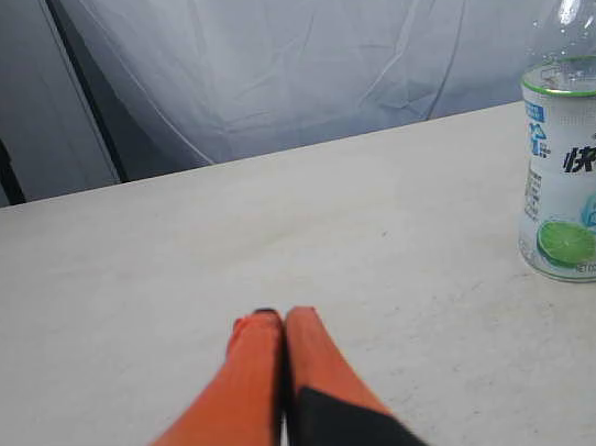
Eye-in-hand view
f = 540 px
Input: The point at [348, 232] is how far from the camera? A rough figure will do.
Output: 52 cm
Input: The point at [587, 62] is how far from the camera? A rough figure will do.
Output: 33 cm
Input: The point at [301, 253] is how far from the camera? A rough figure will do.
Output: 51 cm
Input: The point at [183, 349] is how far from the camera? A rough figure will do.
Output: 42 cm
